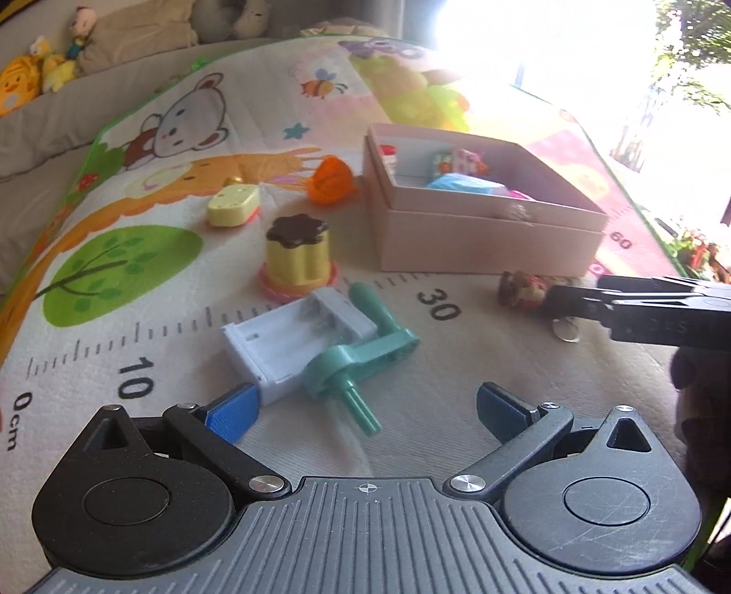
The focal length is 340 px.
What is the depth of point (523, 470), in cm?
6.5
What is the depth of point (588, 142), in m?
0.466
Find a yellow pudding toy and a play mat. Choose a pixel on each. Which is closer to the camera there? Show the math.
Yellow pudding toy: pixel (296, 256), depth ≈ 20.8 cm
Play mat: pixel (457, 389), depth ≈ 18.3 cm
Depths: 18.3 < 20.8
Closer to the camera: play mat
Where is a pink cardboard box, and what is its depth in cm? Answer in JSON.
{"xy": [484, 233], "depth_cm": 23.7}
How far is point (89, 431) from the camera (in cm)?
6.4
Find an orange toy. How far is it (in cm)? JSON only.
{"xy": [331, 181], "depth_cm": 32.5}
